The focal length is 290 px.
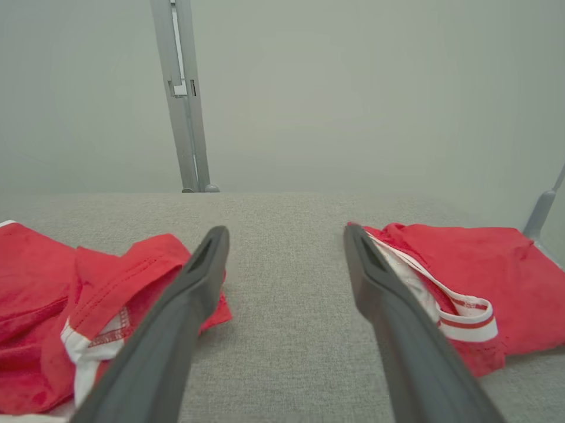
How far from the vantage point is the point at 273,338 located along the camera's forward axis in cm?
22.4

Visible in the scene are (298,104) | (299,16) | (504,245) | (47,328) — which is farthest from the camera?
(298,104)

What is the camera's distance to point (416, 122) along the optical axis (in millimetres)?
698

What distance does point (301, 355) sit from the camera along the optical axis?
213 mm

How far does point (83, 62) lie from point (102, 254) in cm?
61.5

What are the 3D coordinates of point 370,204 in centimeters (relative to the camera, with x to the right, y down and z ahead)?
(12.9, -1.1, 42.9)

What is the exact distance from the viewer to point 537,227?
0.846 m

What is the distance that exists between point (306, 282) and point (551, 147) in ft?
2.734

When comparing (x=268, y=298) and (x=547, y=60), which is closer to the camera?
(x=268, y=298)

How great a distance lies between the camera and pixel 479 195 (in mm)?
800

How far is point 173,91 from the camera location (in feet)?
2.129

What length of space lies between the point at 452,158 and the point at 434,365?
2.664 feet

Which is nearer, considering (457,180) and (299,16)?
(299,16)

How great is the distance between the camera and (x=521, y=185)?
0.784 metres

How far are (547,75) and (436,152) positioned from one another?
0.919 ft

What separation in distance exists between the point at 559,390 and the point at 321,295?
0.181 metres

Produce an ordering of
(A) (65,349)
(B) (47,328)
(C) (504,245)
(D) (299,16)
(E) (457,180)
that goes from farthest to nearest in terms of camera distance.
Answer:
(E) (457,180) > (D) (299,16) > (C) (504,245) > (B) (47,328) > (A) (65,349)

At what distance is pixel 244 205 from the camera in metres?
0.412

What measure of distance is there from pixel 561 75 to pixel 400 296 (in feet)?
2.933

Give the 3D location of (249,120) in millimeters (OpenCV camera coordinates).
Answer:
(-80, -220, 693)

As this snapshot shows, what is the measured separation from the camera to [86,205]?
405mm

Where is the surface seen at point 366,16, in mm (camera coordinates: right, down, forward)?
(173, -401, 587)

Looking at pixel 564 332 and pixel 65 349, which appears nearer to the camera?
pixel 65 349
